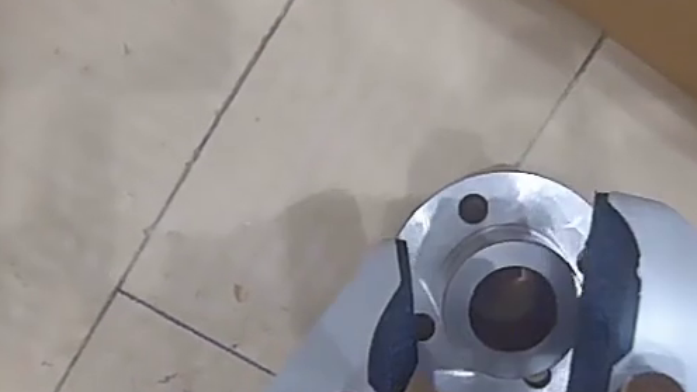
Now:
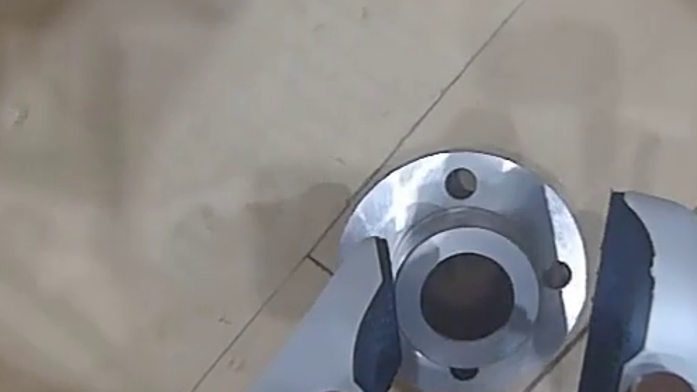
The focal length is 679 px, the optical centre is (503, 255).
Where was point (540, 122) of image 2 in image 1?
[320, 129]
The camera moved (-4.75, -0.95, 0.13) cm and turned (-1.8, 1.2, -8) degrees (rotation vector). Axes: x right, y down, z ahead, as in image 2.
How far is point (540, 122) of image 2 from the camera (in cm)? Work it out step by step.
Same point in image 1: (320, 129)
Lens distortion: small
With the camera's turn undone = (320, 129) rotated by (1.8, -1.2, 8) degrees = (324, 80)
Shift in x = 324 - 540 = -216 px
Pixels from centre = 324 - 503 = -179 px
Depth = (focal length * move right - pixels from centre * move ahead) / shift = (679 * (-4.75) - (-179) * 0.13) / (-216) = (-3225.25 - (-23.27)) / (-216) = -3201.98 / (-216) = 14.8 cm
